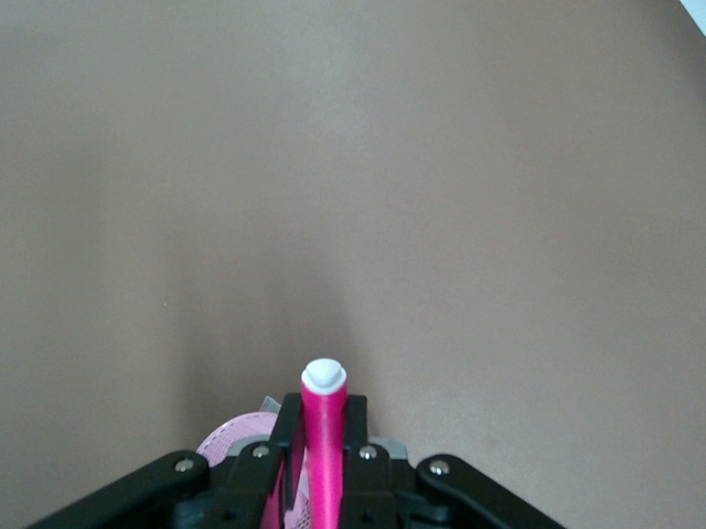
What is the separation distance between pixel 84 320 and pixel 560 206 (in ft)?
1.211

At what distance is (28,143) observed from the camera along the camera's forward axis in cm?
36.7

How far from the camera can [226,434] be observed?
0.215 m

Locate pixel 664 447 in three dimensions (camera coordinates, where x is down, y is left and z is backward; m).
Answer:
(0.116, -0.196, -0.269)

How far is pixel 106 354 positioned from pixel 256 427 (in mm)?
158

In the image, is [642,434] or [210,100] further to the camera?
[210,100]

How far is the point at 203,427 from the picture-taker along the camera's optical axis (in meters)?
0.283

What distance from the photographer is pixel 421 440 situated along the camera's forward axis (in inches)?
10.85

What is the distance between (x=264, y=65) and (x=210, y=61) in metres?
0.052

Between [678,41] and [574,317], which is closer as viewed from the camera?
[574,317]

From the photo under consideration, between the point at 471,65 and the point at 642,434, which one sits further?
the point at 471,65

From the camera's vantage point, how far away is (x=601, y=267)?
31.1cm

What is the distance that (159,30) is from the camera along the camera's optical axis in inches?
16.08

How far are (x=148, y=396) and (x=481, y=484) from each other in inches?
10.14

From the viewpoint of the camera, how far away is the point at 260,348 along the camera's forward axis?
0.300m

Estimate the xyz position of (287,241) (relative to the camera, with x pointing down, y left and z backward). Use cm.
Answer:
(-1.9, 5.2, -32.7)

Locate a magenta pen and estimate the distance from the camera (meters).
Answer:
(324, 436), 0.139 meters

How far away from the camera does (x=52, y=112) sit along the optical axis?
378 millimetres
